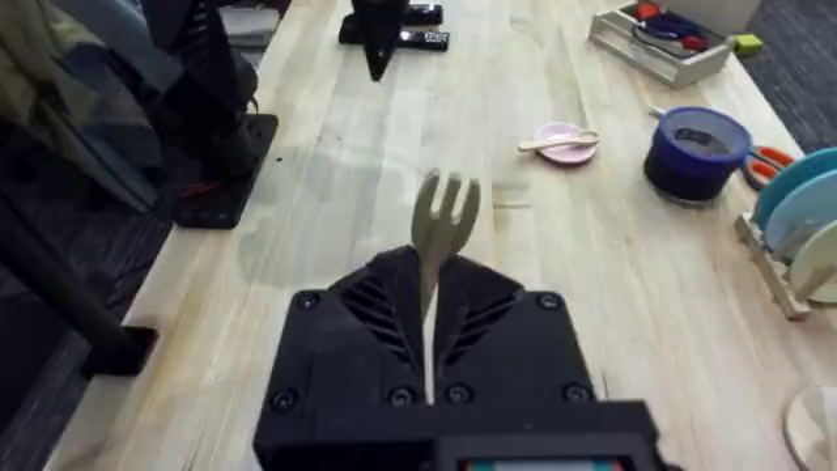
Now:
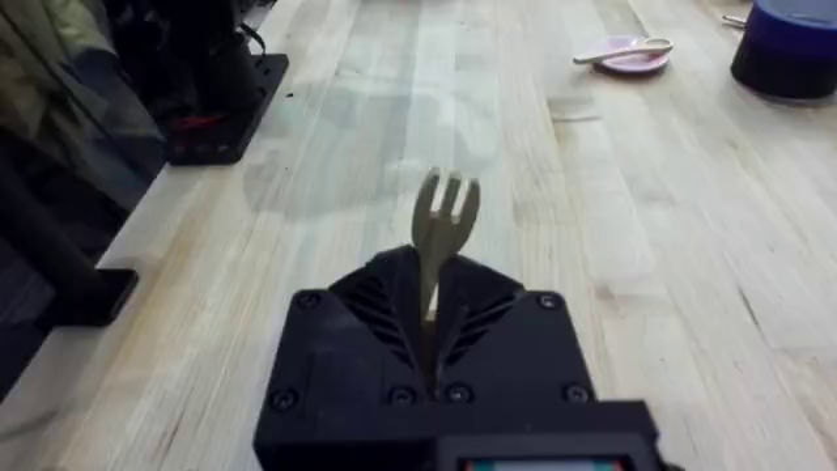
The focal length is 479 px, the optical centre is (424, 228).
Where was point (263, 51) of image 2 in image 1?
[256, 112]
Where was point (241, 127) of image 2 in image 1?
[237, 195]
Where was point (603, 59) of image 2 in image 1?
[542, 149]
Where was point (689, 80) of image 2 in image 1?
[608, 172]
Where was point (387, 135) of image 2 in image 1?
[359, 209]
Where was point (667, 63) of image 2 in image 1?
[593, 155]
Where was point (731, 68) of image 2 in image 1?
[644, 165]
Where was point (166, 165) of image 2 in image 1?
[175, 226]
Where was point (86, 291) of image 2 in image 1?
[120, 349]
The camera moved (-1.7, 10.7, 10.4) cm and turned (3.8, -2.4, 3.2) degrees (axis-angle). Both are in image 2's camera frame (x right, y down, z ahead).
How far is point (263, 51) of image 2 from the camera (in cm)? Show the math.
Same point in image 1: (256, 112)
Lens distortion: small
Corrected for the turn = (256, 112) rotated by (-3.8, 2.4, -3.2) degrees = (275, 155)
Shift in y = 155 - 51 = 104 px
Pixels from centre = 155 - 228 = -73 px
Depth = (focal length · move down - pixels from centre · move ahead) / shift = (479 · 10.7 - (-73) · 10.4) / 104 = (5125.3 - (-759.2)) / 104 = 5884.5 / 104 = 56.6 cm
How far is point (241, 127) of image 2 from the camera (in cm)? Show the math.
Same point in image 1: (237, 195)
Lens distortion: small
Corrected for the turn = (237, 195) rotated by (-3.8, 2.4, -3.2) degrees = (259, 237)
Shift in y = 237 - 127 = 110 px
Pixels from centre = 237 - 228 = 9 px
Depth = (focal length · move down - pixels from centre · move ahead) / shift = (479 · 10.7 - 9 · 10.4) / 110 = (5125.3 - 93.6) / 110 = 5031.7 / 110 = 45.7 cm
